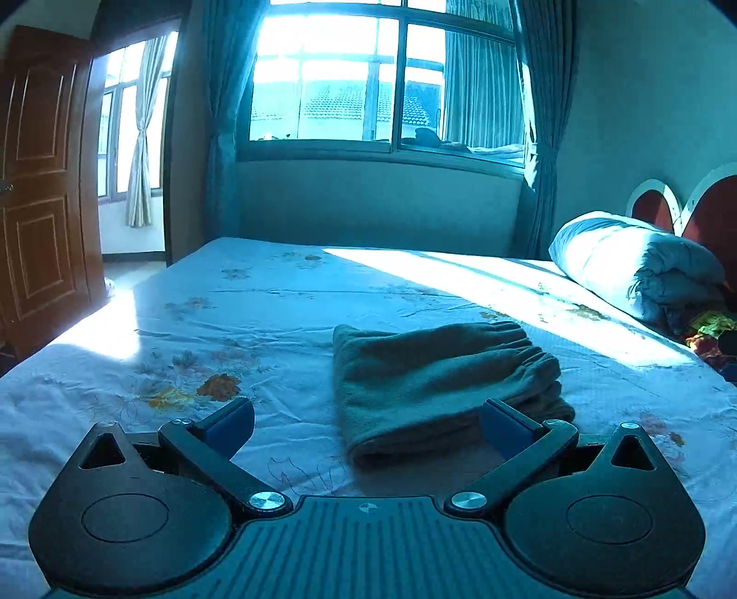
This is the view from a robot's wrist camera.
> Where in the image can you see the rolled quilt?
x=635, y=263
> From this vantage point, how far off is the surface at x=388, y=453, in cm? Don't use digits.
Thirty-one centimetres
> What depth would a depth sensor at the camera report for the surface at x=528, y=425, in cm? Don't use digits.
Ten centimetres
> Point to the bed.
x=277, y=314
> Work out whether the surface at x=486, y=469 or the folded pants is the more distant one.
The folded pants
